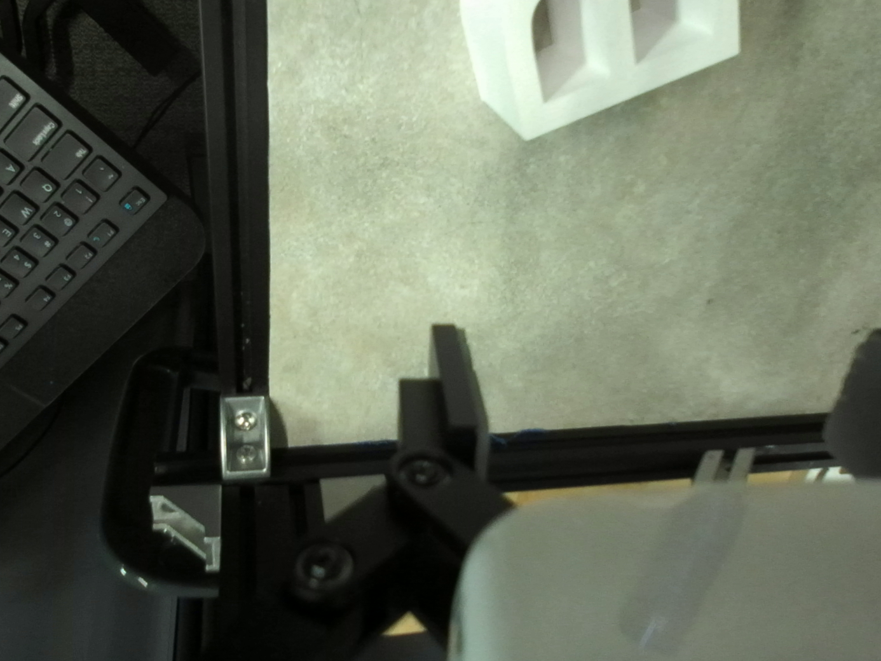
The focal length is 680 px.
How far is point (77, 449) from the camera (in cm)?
82.3
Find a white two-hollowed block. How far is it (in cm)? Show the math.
Pixel: (575, 47)
Edge pixels: (472, 62), (716, 62)
Size in pixels = 716 − 472 = 244 px
Physical size ≈ 6.8 cm
Distance from the camera = focal length × physical size ÷ size in pixels = 680 × 6.8 ÷ 244 = 19.0 cm
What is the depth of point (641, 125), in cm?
24.0
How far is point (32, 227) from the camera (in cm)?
38.8
